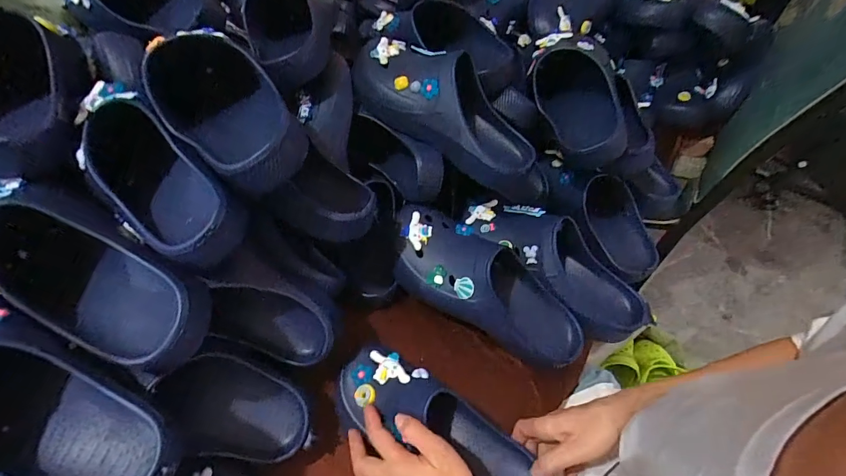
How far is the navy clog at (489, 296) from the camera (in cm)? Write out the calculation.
Edge pixels: (397, 231), (584, 341)
Actual span ≈ 29.1 cm
Apparent span = √((584 - 397)² + (341 - 231)²) = 217 px
Focal length ≈ 410 px
Distance from the camera = focal length × actual span / apparent span = 410 × 29.1 / 217 = 55.0 cm
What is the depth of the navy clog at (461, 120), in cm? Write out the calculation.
Edge pixels: (352, 65), (547, 188)
Actual span ≈ 31.1 cm
Apparent span = √((547 - 352)² + (188 - 65)²) = 231 px
Distance from the camera = focal length × actual span / apparent span = 410 × 31.1 / 231 = 55.2 cm
